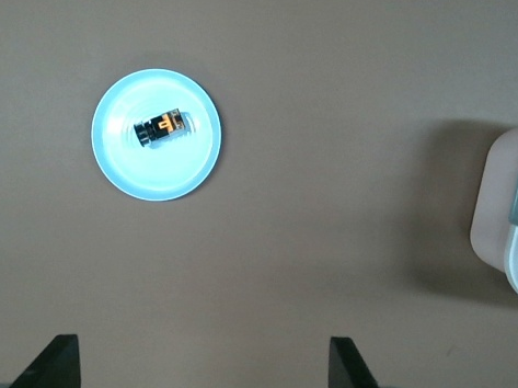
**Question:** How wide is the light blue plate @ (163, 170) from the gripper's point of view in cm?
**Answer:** 18.4 centimeters

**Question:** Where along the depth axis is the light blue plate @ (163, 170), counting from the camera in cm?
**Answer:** 61.5 centimeters

